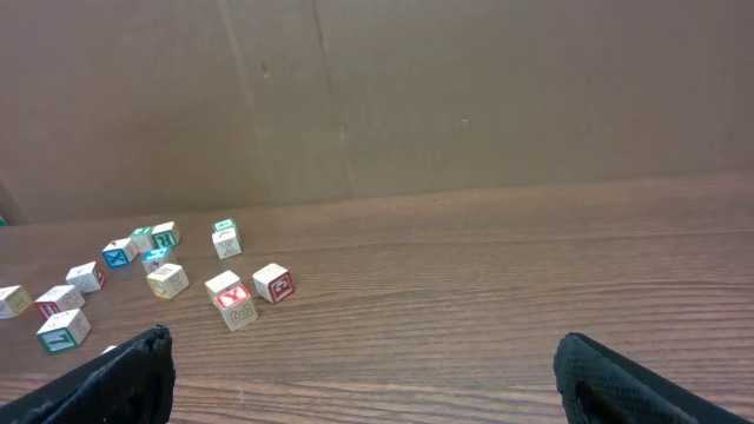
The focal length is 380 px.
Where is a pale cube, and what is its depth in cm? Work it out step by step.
Location: (273, 282)
Endpoints: (259, 292), (289, 273)
Size in pixels = sqrt((289 - 259)^2 + (292 - 273)^2) = 36 px
Real size: about 3.7 cm
Distance from the camera = focal length * real size / size in pixels = 380 * 3.7 / 36 = 39.1 cm
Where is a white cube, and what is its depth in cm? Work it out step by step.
Location: (169, 280)
Endpoints: (153, 290), (184, 271)
Size in pixels = sqrt((184 - 153)^2 + (290 - 271)^2) = 36 px
Real size: about 4.2 cm
Distance from the camera = focal length * real size / size in pixels = 380 * 4.2 / 36 = 44.3 cm
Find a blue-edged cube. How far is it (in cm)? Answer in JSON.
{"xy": [119, 252], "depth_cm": 55.1}
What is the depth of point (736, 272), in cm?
35.2
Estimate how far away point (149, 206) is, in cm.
76.4
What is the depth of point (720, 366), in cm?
27.0
